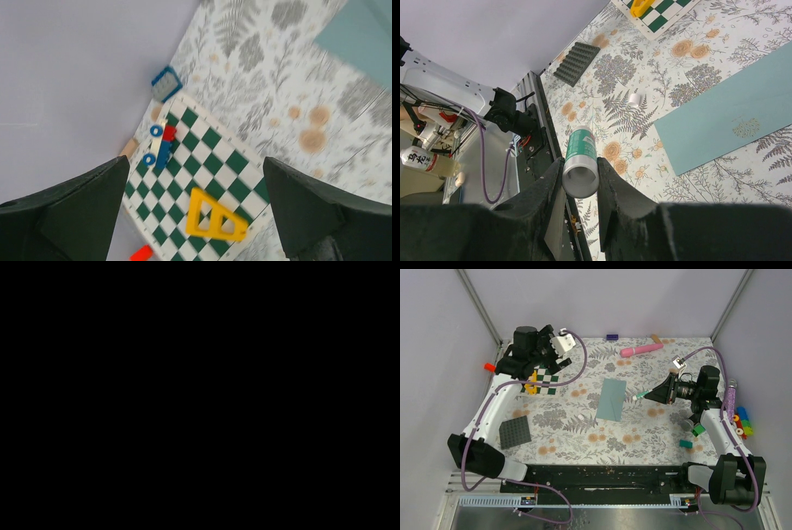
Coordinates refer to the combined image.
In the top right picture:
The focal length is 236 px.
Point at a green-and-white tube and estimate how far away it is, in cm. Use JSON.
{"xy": [581, 157], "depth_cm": 12.2}
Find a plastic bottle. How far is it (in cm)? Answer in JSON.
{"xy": [420, 161], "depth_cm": 85.9}
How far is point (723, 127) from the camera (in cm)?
33.1
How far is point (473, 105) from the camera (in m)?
0.551
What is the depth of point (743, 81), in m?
0.341
